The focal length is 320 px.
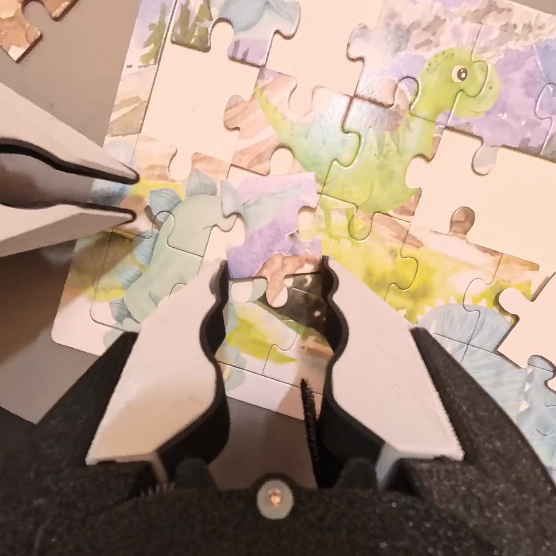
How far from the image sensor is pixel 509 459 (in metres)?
0.059

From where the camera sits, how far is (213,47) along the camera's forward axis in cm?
15.7

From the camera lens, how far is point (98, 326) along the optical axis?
0.160 meters

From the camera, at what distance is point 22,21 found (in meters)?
0.157

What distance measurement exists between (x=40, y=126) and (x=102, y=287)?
7.4cm

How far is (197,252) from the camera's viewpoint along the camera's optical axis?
0.521 feet

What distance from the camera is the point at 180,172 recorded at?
15.9cm

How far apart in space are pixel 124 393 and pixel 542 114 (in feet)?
0.673

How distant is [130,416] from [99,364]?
0.020 meters

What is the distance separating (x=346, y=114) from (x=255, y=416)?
0.154 metres

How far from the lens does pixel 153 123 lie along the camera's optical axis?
158 mm

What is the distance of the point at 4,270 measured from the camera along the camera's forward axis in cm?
16.0

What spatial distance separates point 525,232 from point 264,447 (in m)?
0.166

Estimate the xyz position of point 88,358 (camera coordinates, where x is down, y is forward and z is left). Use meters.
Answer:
(0.041, 0.161, 0.096)

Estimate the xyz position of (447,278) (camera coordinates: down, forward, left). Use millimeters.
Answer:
(0, 157, -82)

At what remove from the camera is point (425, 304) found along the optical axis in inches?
6.19

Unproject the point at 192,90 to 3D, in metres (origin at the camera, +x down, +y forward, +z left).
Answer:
(-0.088, 0.157, 0.040)
